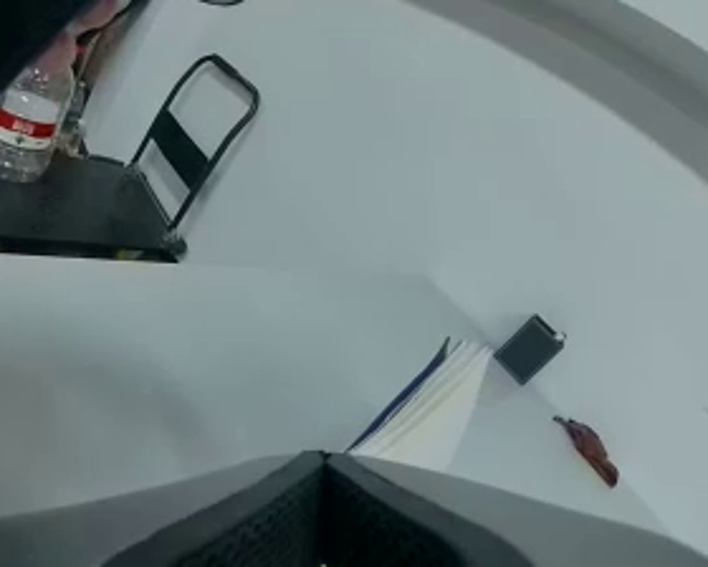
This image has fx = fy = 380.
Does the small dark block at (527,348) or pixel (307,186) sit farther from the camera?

pixel (307,186)

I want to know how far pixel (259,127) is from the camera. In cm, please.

187.4

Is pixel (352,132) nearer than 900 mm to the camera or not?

No.

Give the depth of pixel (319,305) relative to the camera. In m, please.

0.640

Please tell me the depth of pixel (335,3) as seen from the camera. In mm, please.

1650

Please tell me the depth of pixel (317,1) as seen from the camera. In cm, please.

171.9

